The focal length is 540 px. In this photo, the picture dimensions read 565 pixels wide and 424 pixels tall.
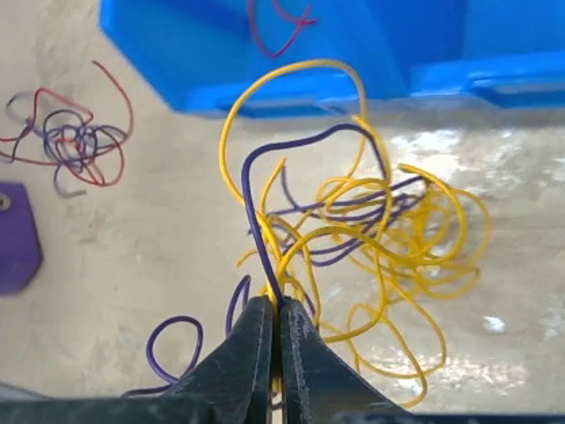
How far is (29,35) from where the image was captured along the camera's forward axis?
0.593 metres

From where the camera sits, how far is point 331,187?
13.05 inches

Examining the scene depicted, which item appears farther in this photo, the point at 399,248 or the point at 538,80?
the point at 399,248

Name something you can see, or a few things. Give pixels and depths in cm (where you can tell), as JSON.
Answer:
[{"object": "thin purple wire", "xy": [248, 198]}, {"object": "blue bin", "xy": [205, 22], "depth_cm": 34.5}]

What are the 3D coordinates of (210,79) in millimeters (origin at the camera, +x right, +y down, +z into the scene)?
(-47, -86, 352)

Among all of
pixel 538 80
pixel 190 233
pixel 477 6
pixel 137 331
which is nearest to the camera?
pixel 538 80

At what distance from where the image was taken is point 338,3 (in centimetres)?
21.4

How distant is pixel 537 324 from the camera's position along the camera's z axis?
0.826 feet

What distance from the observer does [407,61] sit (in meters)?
0.237

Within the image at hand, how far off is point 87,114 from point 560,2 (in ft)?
1.337

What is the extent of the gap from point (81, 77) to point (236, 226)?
25.5 centimetres

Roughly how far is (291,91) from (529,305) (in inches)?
6.32

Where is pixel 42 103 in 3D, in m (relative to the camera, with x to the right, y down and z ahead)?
(-0.253, -0.114, 0.567)

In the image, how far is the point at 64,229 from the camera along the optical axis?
53.0 centimetres

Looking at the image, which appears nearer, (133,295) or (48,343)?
(133,295)

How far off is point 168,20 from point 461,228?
20.7 cm

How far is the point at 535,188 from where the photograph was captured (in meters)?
0.257

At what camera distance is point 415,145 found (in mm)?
298
